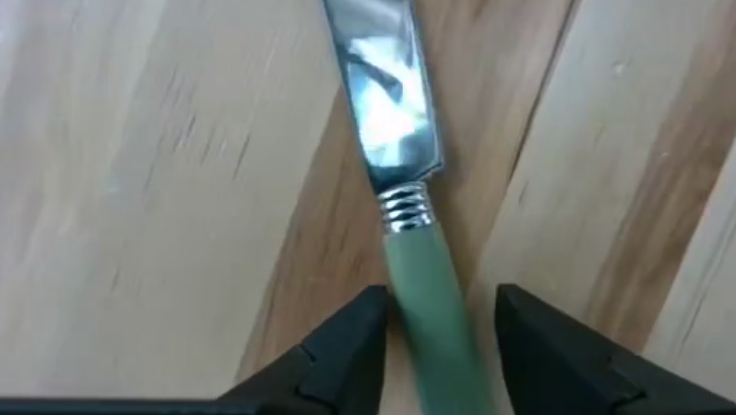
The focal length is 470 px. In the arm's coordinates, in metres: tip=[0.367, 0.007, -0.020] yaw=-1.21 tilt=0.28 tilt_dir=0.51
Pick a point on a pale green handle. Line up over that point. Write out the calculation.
Pale green handle: pixel (458, 409)
Spot straight below the gripper: (449, 308)
Gap right in the picture ≈ 0.001 m
Gap up in the picture ≈ -0.015 m
Picture right, in the arm's axes = (cos(yaw), sin(yaw)) = (cos(-1.21), sin(-1.21)) = (0.353, -0.936)
Picture up, in the arm's axes = (-sin(yaw), cos(yaw)) = (0.936, 0.353)
Move = gap right * picture right + gap up * picture up = 0.001 * (0.353, -0.936) + (-0.015) * (0.936, 0.353) = (-0.014, -0.006) m
New position = tip + move = (0.367, 0.007) + (-0.014, -0.006) = (0.353, 0.001) m
Distance to move = sqrt((-0.014)^2 + (-0.006)^2) = 0.015 m
Lined up to begin with (within 0.02 m)? 0.015 < 0.02, so yes
